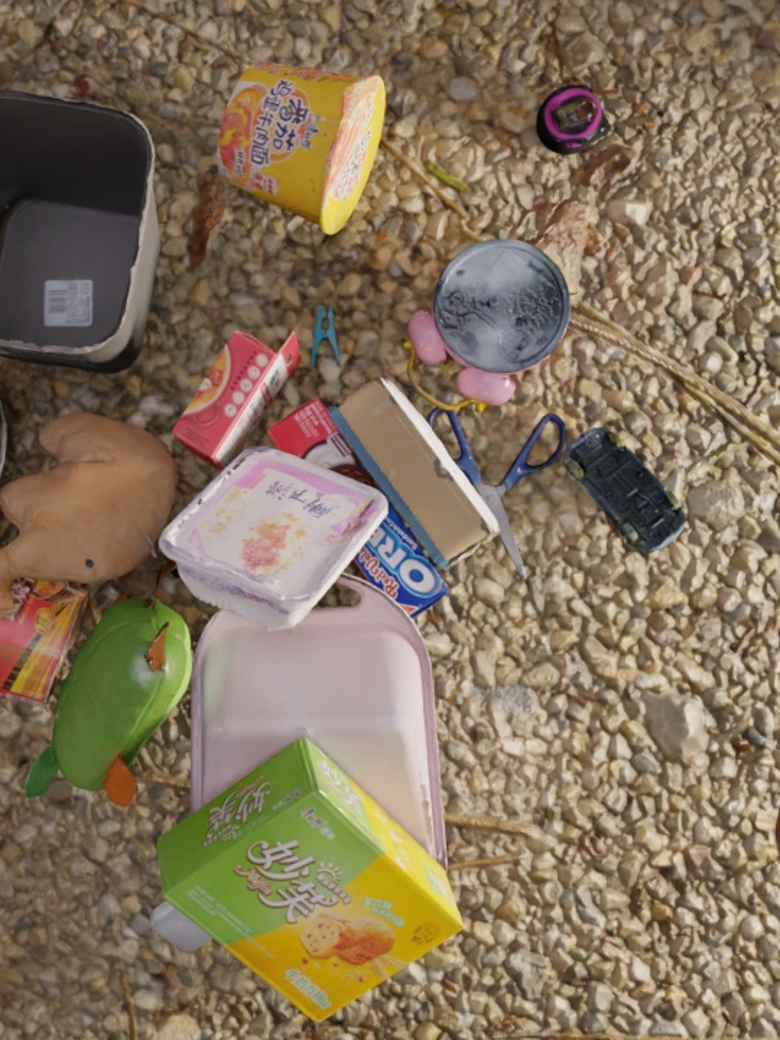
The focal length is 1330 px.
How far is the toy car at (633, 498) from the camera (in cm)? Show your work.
Edges: (580, 435), (669, 543)
Real size ~ 12.1 cm
Apparent size = sqrt((669 - 580)**2 + (543 - 435)**2) = 140 px
Depth = focal length * real size / apparent size = 1330 * 12.1 / 140 = 115.0 cm
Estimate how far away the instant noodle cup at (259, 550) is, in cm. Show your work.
Edges: (327, 469), (213, 606)
Real size ~ 14.5 cm
Apparent size = sqrt((327 - 213)**2 + (606 - 469)**2) = 178 px
Depth = focal length * real size / apparent size = 1330 * 14.5 / 178 = 108.3 cm
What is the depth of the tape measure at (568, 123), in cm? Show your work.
Edges: (536, 123), (609, 123)
Real size ~ 6.5 cm
Apparent size = 609 - 536 = 73 px
Depth = focal length * real size / apparent size = 1330 * 6.5 / 73 = 118.4 cm
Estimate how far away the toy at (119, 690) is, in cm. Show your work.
Edges: (140, 597), (40, 796)
Real size ~ 18.6 cm
Apparent size = sqrt((140 - 40)**2 + (796 - 597)**2) = 223 px
Depth = focal length * real size / apparent size = 1330 * 18.6 / 223 = 110.9 cm
